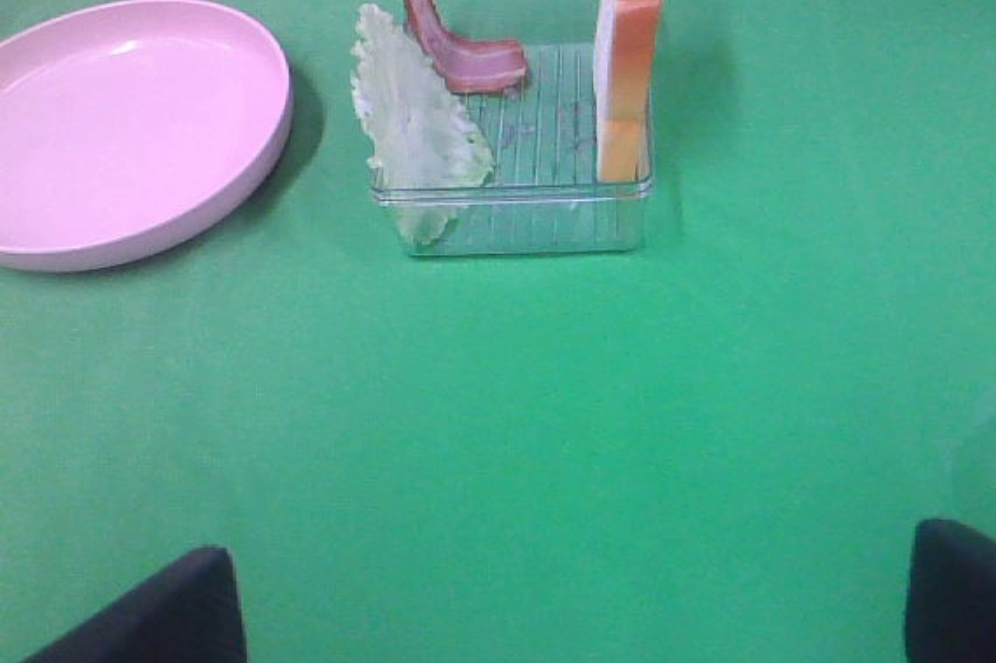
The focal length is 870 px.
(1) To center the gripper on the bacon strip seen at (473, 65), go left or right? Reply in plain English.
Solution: The bacon strip seen at (473, 65) lies to the gripper's left.
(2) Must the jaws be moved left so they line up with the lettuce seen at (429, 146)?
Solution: yes
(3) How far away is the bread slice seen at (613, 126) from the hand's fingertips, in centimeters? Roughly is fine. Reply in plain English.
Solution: Distance from the claw tips to the bread slice seen at (613, 126) is estimated at 30 centimeters.
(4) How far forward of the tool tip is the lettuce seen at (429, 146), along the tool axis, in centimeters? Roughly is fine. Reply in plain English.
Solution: Along where the gripper points, the separation between its tips and the lettuce seen at (429, 146) is 37 centimeters.
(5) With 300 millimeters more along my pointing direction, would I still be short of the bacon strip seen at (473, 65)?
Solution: yes
